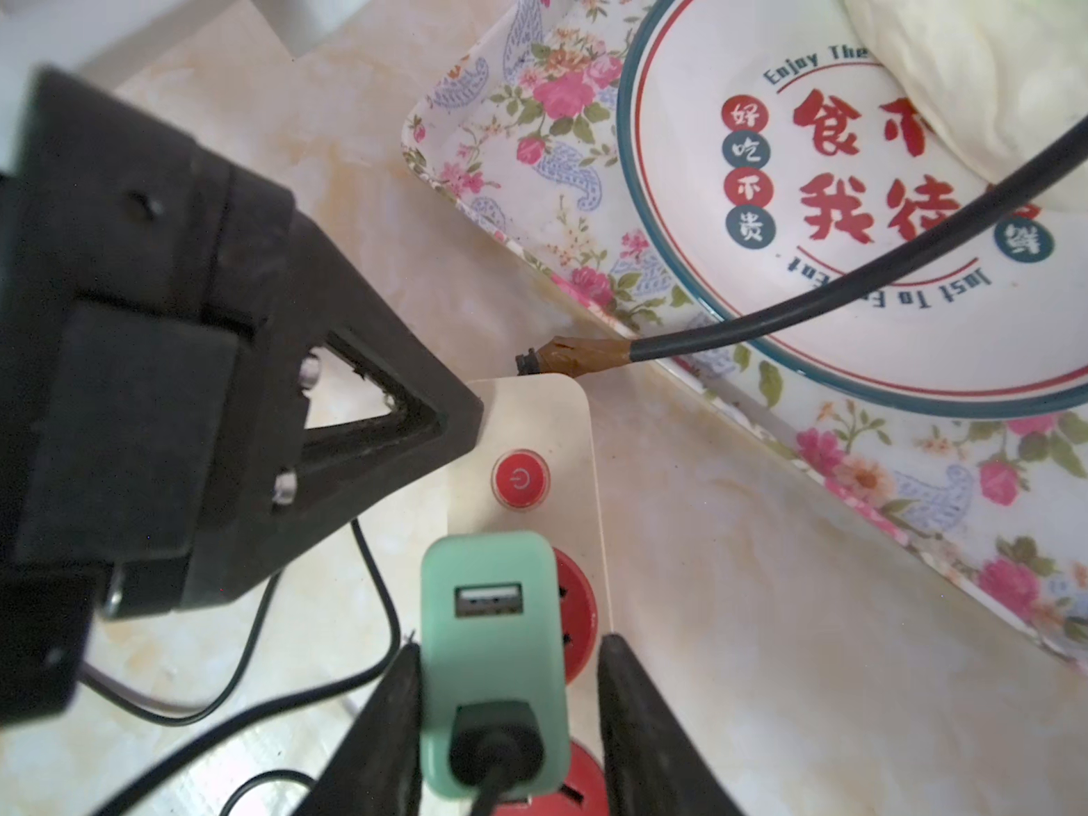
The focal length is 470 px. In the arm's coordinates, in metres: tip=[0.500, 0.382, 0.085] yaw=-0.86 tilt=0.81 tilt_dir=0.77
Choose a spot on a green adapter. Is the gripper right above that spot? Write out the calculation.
Green adapter: pixel (493, 650)
Where the gripper would land: (514, 668)
Offset right in the image ≈ -0.003 m
Offset up in the image ≈ 0.004 m
Image right, in the arm's axes = (cos(yaw), sin(yaw)) = (cos(-0.86), sin(-0.86)) = (0.652, -0.758)
Image up, in the arm's axes = (-sin(yaw), cos(yaw)) = (0.758, 0.652)
Move = offset right × image right + offset up × image up = -0.003 × (0.652, -0.758) + 0.004 × (0.758, 0.652) = (0.001, 0.005) m
Target = tip + move = (0.500, 0.382) + (0.001, 0.005) = (0.501, 0.387) m
Distance to move = √(0.001² + 0.005²) = 0.005 m
Lined up (within 0.02 m)? 0.005 < 0.02, so yes
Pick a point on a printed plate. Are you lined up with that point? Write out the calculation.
Printed plate: pixel (909, 217)
Where the gripper would land: (514, 668)
Offset right in the image ≈ 0.149 m
Offset up in the image ≈ 0.139 m
Image right, in the arm's axes = (cos(yaw), sin(yaw)) = (cos(-0.86), sin(-0.86)) = (0.652, -0.758)
Image up, in the arm's axes = (-sin(yaw), cos(yaw)) = (0.758, 0.652)
Move = offset right × image right + offset up × image up = 0.149 × (0.652, -0.758) + 0.139 × (0.758, 0.652) = (0.203, -0.022) m
Target = tip + move = (0.500, 0.382) + (0.203, -0.022) = (0.703, 0.360) m
Distance to move = √(0.203² + (-0.022)²) = 0.204 m
Lined up (within 0.02 m)? 0.204 ≥ 0.02, so no
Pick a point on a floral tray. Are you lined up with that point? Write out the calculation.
Floral tray: pixel (512, 144)
Where the gripper would land: (514, 668)
Offset right in the image ≈ -0.005 m
Offset up in the image ≈ 0.185 m
Image right, in the arm's axes = (cos(yaw), sin(yaw)) = (cos(-0.86), sin(-0.86)) = (0.652, -0.758)
Image up, in the arm's axes = (-sin(yaw), cos(yaw)) = (0.758, 0.652)
Move = offset right × image right + offset up × image up = -0.005 × (0.652, -0.758) + 0.185 × (0.758, 0.652) = (0.137, 0.124) m
Target = tip + move = (0.500, 0.382) + (0.137, 0.124) = (0.637, 0.506) m
Distance to move = √(0.137² + 0.124²) = 0.185 m
Lined up (within 0.02 m)? 0.185 ≥ 0.02, so no
